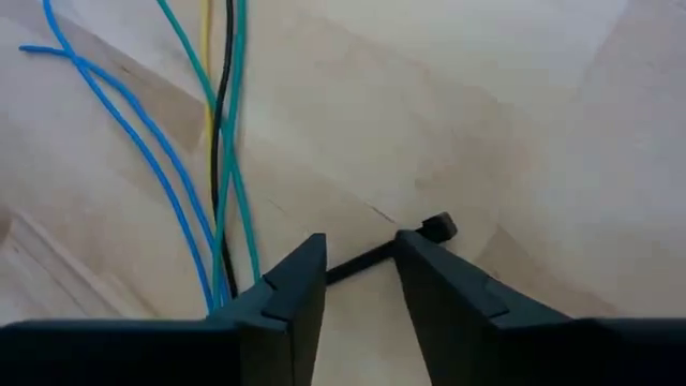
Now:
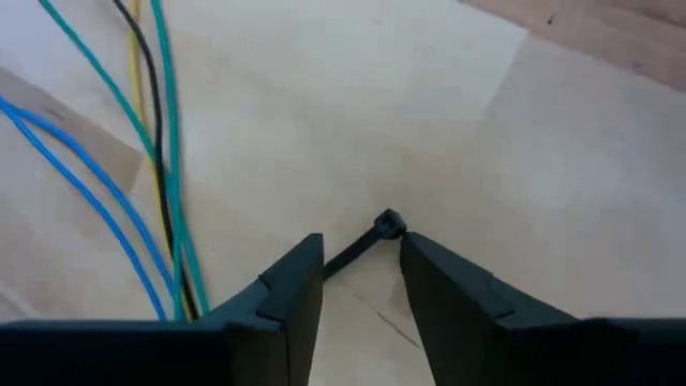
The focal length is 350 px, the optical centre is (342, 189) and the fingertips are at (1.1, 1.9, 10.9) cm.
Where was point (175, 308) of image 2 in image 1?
[215, 268]
